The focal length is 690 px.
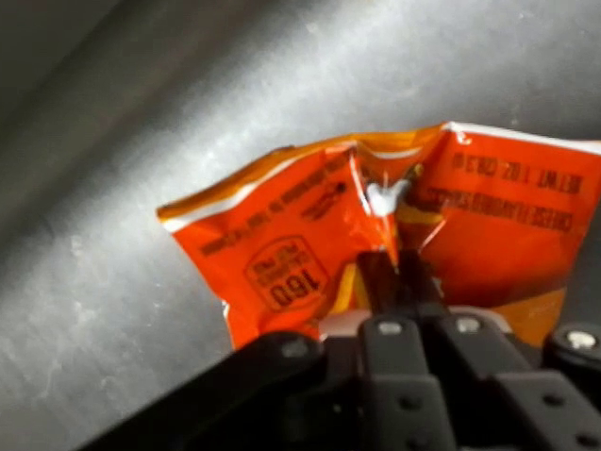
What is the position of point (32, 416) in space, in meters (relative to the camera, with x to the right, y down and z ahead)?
(-0.104, 0.074, 0.262)

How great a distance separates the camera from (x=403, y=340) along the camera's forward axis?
0.119 meters

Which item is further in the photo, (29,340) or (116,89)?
(29,340)

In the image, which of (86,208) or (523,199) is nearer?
(523,199)

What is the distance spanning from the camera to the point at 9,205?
246 mm

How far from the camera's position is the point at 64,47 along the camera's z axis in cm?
20.2

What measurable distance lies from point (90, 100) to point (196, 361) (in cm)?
10.2

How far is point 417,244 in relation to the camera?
162mm

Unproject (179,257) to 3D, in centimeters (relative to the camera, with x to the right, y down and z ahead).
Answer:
(-4.4, 1.1, 24.6)

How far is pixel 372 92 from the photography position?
21.9 centimetres

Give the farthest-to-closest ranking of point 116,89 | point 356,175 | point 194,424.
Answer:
point 116,89 > point 356,175 > point 194,424

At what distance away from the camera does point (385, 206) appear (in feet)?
0.518

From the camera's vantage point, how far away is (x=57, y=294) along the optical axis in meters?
0.256

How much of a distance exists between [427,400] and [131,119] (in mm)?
168

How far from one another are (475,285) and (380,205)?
30 millimetres

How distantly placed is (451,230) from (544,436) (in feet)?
0.247

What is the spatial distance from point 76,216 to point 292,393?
0.522ft

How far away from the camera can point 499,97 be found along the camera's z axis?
21.3 cm

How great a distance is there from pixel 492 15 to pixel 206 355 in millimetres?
151

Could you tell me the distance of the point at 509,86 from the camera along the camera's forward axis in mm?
211

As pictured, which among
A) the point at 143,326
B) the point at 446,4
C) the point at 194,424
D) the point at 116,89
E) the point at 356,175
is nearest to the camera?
the point at 194,424

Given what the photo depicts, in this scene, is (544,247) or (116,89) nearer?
(544,247)

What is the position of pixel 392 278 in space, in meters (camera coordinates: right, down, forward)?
(0.020, 0.012, 0.154)
